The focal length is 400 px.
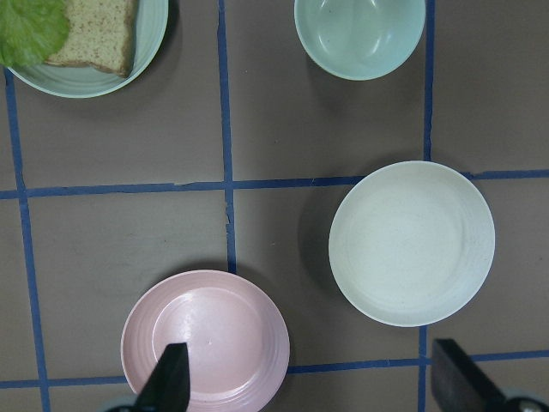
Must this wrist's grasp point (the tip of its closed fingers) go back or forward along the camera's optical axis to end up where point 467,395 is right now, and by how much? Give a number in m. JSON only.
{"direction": "back", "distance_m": 0.041}

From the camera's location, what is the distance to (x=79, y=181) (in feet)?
1.555

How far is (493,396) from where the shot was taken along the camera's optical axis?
11.2 cm

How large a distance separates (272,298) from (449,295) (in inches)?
8.81

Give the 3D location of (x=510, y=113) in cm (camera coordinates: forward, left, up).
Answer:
(48.8, -28.7, 11.3)

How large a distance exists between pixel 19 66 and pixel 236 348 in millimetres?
416

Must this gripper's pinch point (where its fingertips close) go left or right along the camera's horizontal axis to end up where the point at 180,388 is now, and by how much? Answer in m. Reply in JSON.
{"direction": "left", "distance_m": 0.045}

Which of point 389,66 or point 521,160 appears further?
point 521,160

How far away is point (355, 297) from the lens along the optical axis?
491 millimetres

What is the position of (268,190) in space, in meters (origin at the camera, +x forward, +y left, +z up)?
(0.486, 0.013, 0.019)

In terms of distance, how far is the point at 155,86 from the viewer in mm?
464

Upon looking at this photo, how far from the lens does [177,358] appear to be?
5.29 inches

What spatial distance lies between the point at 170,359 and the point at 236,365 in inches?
16.11

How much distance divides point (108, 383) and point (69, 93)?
360 millimetres

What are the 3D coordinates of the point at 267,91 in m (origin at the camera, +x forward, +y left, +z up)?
(0.471, 0.013, 0.135)

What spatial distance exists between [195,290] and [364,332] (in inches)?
8.88

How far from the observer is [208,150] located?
0.477 metres

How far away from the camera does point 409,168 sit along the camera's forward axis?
0.467 metres

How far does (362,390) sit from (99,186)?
16.73 inches

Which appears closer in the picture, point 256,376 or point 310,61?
point 310,61

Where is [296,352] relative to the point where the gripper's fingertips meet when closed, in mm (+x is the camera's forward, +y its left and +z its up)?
(356, -12, -133)

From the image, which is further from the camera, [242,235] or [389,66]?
[242,235]

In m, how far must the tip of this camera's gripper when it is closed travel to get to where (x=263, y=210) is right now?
0.335

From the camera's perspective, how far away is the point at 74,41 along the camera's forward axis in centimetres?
43.3

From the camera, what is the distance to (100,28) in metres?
0.431
